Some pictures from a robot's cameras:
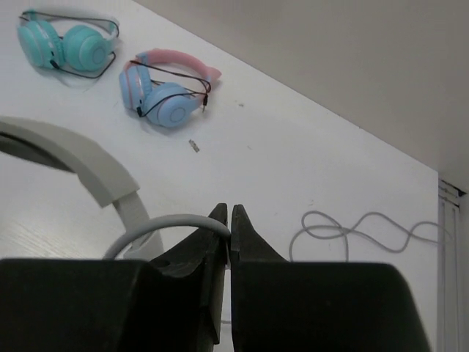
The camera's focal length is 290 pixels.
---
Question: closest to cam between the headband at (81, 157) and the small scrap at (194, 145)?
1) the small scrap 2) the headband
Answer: 2) the headband

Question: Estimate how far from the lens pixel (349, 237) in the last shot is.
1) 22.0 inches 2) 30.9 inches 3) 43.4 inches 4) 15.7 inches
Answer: 1) 22.0 inches

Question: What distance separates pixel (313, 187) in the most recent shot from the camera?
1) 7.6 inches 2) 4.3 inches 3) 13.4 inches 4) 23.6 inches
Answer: 4) 23.6 inches

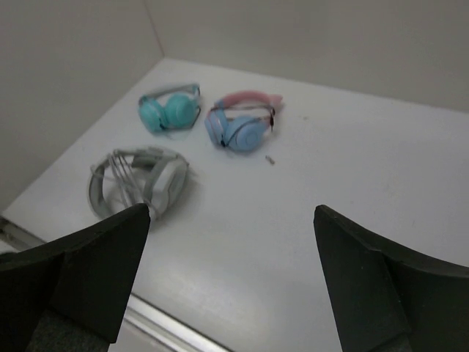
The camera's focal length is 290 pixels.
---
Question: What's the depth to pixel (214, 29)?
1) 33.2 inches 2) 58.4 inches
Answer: 1) 33.2 inches

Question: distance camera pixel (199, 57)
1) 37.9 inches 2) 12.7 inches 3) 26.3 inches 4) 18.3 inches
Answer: 1) 37.9 inches

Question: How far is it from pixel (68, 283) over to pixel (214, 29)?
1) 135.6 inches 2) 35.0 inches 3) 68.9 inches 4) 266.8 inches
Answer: 2) 35.0 inches

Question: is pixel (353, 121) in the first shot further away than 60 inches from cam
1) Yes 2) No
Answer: 2) No

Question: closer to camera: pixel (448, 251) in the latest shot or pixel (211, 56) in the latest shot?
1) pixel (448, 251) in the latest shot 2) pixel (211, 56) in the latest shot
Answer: 1) pixel (448, 251) in the latest shot

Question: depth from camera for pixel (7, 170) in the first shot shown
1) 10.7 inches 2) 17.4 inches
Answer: 2) 17.4 inches

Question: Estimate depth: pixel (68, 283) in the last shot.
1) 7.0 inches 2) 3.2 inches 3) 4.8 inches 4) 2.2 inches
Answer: 2) 3.2 inches

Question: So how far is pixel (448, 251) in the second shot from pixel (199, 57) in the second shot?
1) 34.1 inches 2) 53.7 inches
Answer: 1) 34.1 inches

